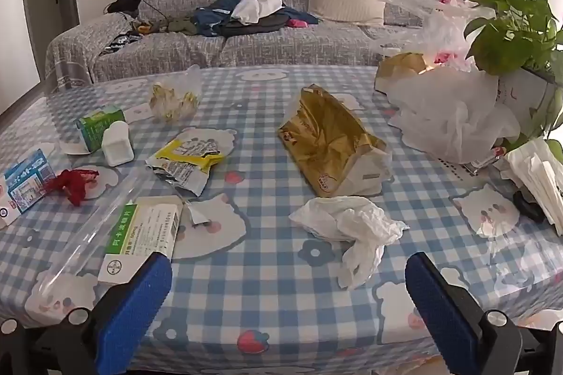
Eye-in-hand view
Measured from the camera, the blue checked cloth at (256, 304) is 0.217 meters away.
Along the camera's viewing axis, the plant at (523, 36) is 0.269 meters out.
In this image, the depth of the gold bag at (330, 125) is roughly 0.357 meters.
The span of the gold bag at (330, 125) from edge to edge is 0.089 meters.
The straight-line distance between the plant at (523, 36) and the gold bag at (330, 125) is 0.314 meters.
